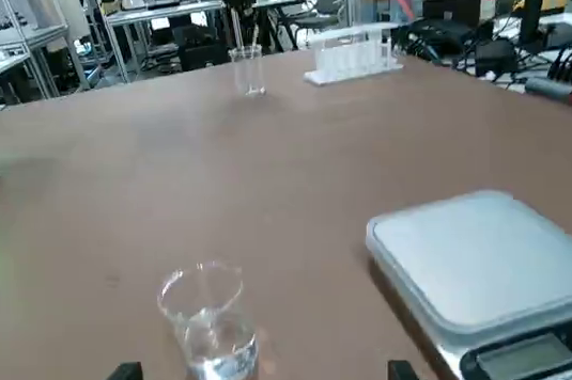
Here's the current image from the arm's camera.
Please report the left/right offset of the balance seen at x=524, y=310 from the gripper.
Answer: The left-right offset of the balance seen at x=524, y=310 with respect to the end effector is 160 millimetres to the right.
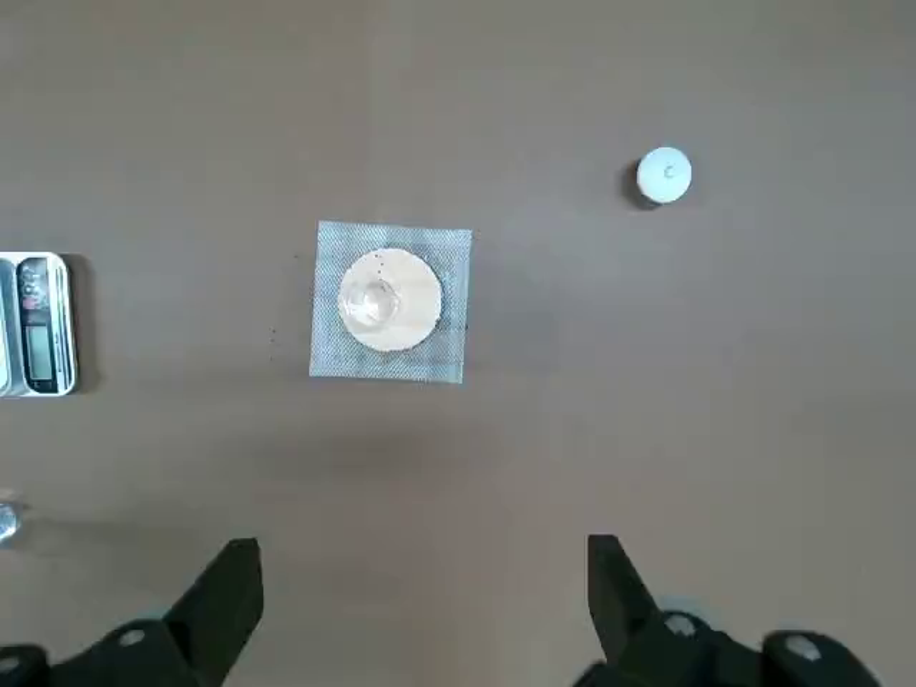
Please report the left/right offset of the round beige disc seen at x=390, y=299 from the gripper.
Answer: The left-right offset of the round beige disc seen at x=390, y=299 with respect to the end effector is 48 millimetres to the left.
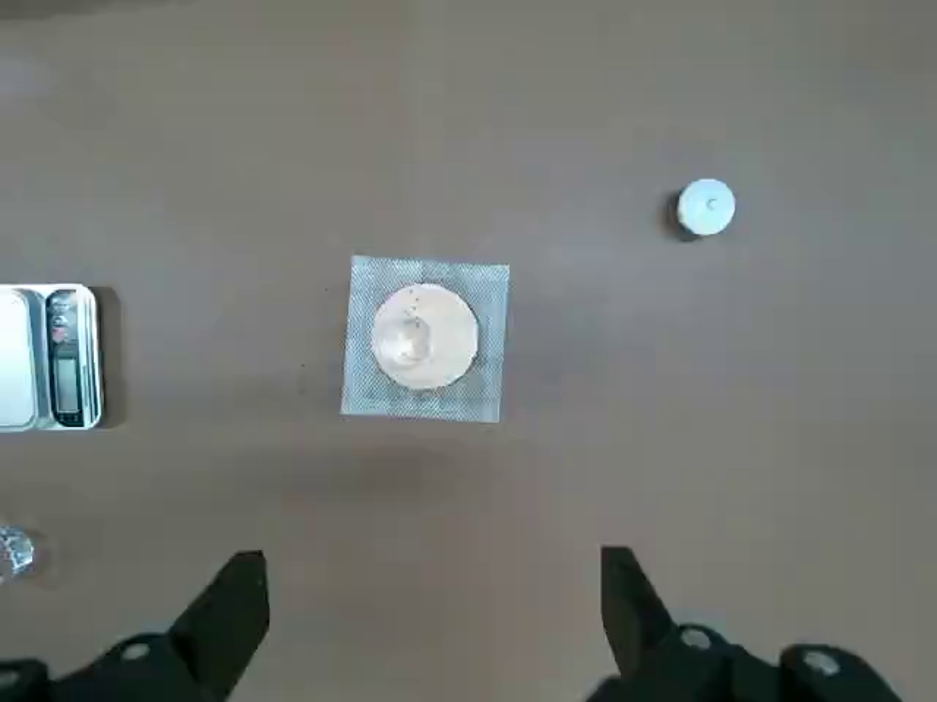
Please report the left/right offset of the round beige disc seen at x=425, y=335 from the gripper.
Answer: The left-right offset of the round beige disc seen at x=425, y=335 with respect to the end effector is 27 millimetres to the left.
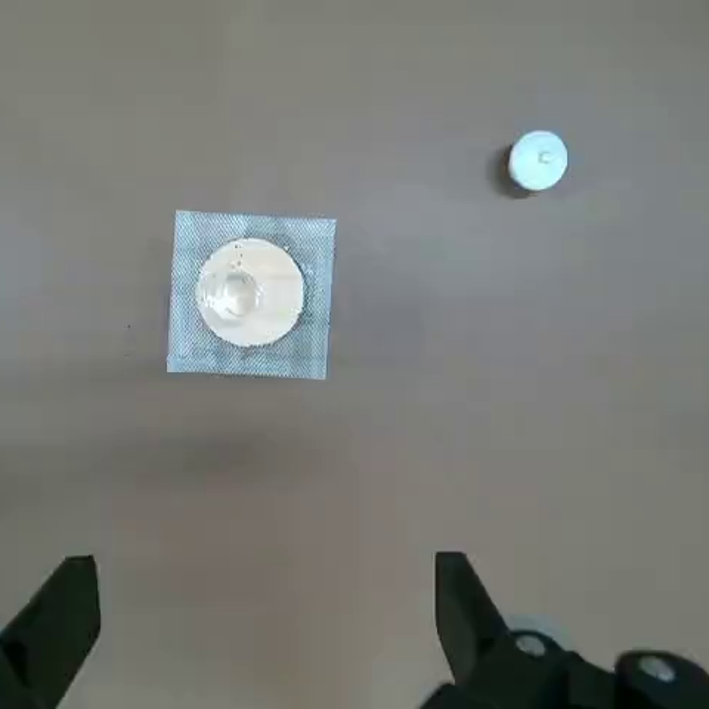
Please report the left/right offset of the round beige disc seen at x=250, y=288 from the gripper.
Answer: The left-right offset of the round beige disc seen at x=250, y=288 with respect to the end effector is 33 millimetres to the left.
